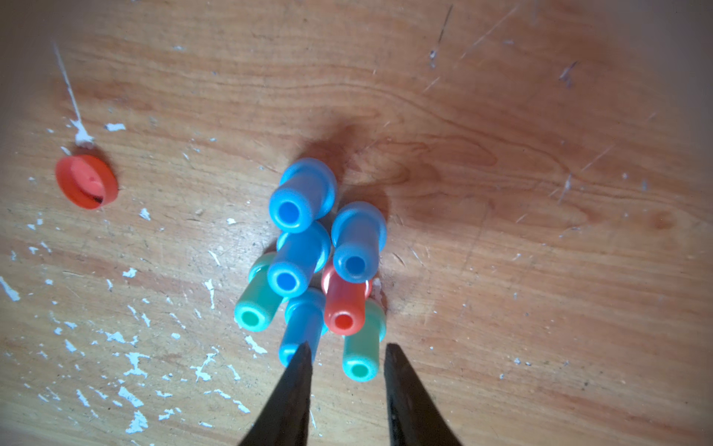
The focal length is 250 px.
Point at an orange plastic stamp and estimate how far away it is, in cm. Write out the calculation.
Position in the image: (345, 316)
Endpoints: (325, 294), (364, 302)
Size in pixels = √((364 - 325)² + (302 - 294)²) = 40 px
Actual size ≈ 1.8 cm
Distance = focal length × actual size / size in pixels = 250 × 1.8 / 40 = 11.2 cm
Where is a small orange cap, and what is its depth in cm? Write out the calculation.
Position in the image: (87, 183)
Endpoints: (62, 190), (110, 170)
Size in pixels = √((110 - 62)² + (190 - 170)²) = 52 px
Actual size ≈ 2.8 cm
Distance = focal length × actual size / size in pixels = 250 × 2.8 / 52 = 13.5 cm
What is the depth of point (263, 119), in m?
0.11
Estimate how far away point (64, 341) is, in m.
0.19
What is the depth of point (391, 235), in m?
0.13
